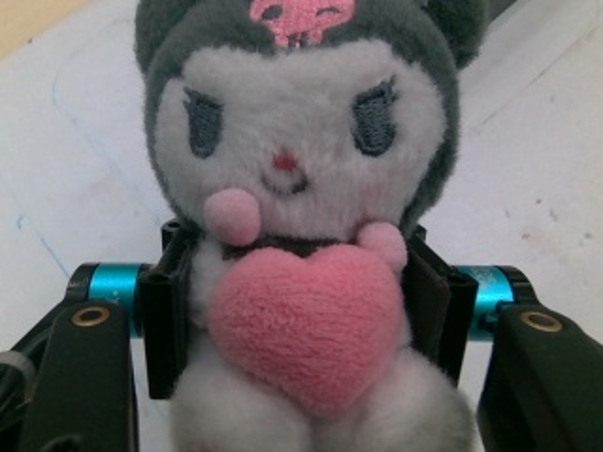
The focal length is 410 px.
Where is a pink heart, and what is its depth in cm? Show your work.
Location: (308, 313)
Edge pixels: (236, 265), (387, 360)
Span in pixels = sqrt((387 - 236)^2 + (360 - 265)^2) = 178 px
Actual span ≈ 2.5 cm
Depth = focal length * actual span / span in pixels = 410 * 2.5 / 178 = 5.8 cm
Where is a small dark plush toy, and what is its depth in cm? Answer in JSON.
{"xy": [302, 127], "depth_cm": 5.9}
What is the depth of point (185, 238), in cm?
8.9
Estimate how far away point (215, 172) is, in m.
0.065
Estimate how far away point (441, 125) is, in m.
0.062
